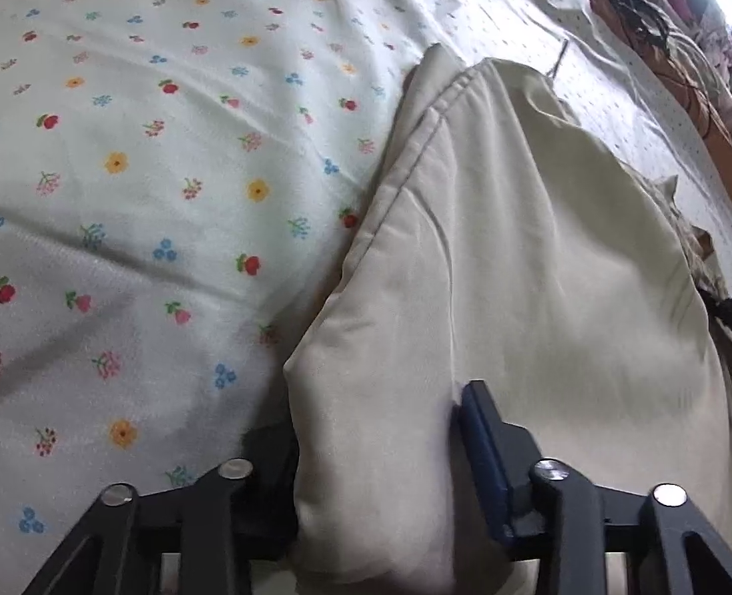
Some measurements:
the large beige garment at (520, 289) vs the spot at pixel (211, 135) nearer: The spot at pixel (211, 135).
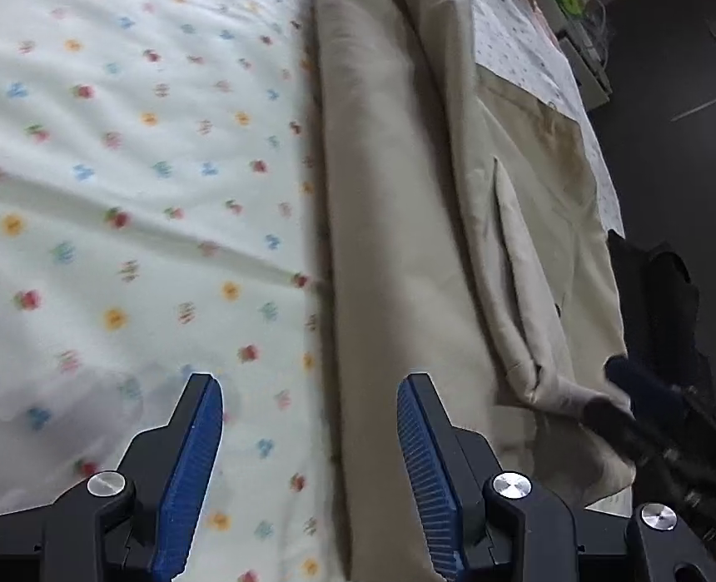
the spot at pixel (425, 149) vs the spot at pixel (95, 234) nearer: The spot at pixel (95, 234).
